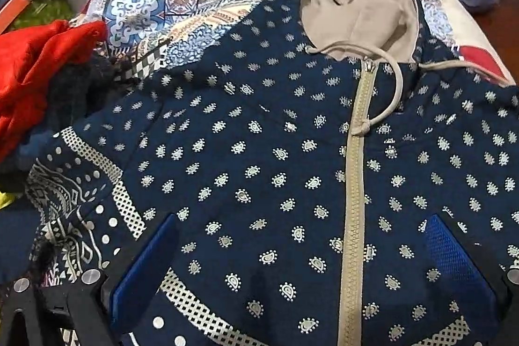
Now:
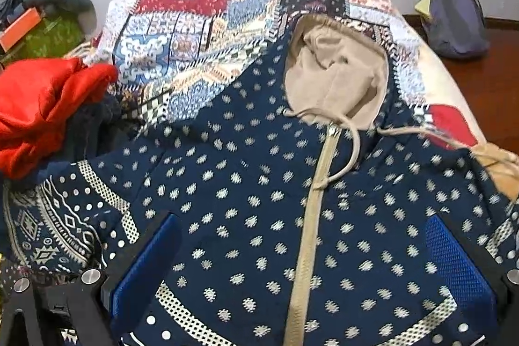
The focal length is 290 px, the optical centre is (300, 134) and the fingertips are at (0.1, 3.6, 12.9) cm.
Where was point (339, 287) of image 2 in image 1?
[398, 256]
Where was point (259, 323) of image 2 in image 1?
[304, 316]
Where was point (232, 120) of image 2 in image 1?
[245, 60]
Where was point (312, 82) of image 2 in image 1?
[333, 19]
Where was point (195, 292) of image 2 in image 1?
[214, 280]
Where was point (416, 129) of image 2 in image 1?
[463, 63]
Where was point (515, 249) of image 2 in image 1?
out of view
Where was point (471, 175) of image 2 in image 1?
out of view
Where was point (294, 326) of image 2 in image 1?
[349, 313]
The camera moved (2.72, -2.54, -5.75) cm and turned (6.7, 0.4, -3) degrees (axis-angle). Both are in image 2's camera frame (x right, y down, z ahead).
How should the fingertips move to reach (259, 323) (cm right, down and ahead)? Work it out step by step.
Match in image 1: (304, 316)
Lens distortion: too large to triangulate
Estimated depth ≈ 19.1 cm
Right of the camera ≈ -3.2 cm
Down from the camera ≈ 14.9 cm
From the fingertips = (right, down, depth) - fingertips = (-3.2, 14.9, 19.1) - (0.1, 3.6, 12.9) = (-3.3, 11.3, 6.2) cm
If I closed now, would that point be between the fingertips? no
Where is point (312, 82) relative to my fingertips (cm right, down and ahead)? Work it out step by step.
Match in image 1: (333, 19)
Lens distortion: too large to triangulate
Estimated depth ≈ 37.5 cm
Right of the camera = (x - centre x) * depth / focal length = (312 - 300) * 37.5 / 290 = 1.6 cm
Down from the camera = (y - centre y) * depth / focal length = (82 - 134) * 37.5 / 290 = -6.7 cm
From the fingertips = (right, down, depth) - fingertips = (1.6, -6.7, 37.5) - (0.1, 3.6, 12.9) = (1.5, -10.3, 24.6) cm
If I closed now, would that point be between the fingertips? no
